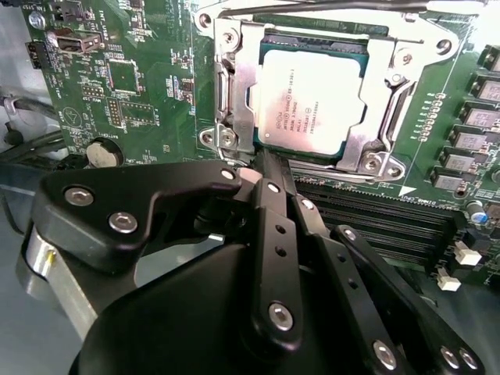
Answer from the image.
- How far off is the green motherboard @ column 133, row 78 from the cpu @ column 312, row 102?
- around 9.1 cm
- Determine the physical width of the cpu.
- around 4.4 cm
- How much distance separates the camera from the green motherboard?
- around 15.7 cm
